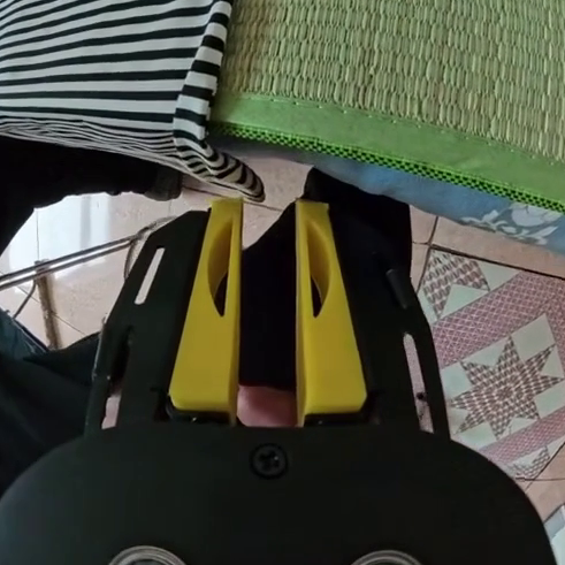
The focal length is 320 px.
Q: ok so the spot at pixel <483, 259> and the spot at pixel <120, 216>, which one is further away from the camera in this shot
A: spot at pixel <120, 216>
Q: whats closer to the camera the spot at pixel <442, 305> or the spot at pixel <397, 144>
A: spot at pixel <397, 144>
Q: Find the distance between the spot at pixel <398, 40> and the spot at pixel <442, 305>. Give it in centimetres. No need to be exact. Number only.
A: 77
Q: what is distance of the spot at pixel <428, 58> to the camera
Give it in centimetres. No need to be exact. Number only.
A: 11
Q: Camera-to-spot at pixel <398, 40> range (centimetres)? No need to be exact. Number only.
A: 11
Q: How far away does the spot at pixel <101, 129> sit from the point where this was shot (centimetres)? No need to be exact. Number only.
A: 17
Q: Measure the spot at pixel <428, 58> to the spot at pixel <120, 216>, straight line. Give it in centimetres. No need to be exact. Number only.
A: 110
